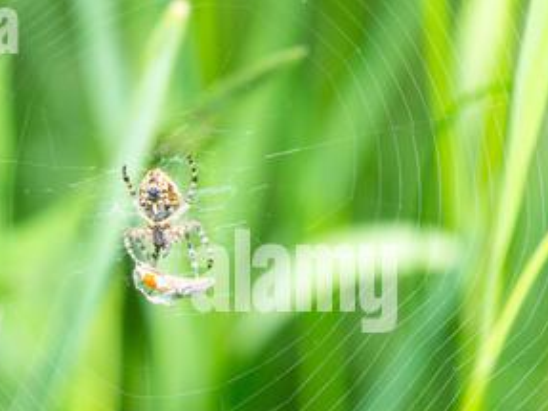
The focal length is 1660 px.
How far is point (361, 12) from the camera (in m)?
0.217
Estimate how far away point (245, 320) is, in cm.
21.9
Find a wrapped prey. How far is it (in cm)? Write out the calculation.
Pixel: (167, 285)
Edges: (134, 281), (212, 285)
Apparent size = sqrt((212 - 134)^2 + (285 - 281)^2) = 78 px
True size: about 1.0 cm
Distance from the camera = focal length * true size / apparent size = 1660 * 1.0 / 78 = 21.3 cm
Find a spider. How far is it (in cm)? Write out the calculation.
Pixel: (165, 218)
Edges: (155, 169), (195, 274)
Apparent size = sqrt((195 - 155)^2 + (274 - 169)^2) = 112 px
True size: about 1.5 cm
Distance from the camera = focal length * true size / apparent size = 1660 * 1.5 / 112 = 22.2 cm
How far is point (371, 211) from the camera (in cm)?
21.8
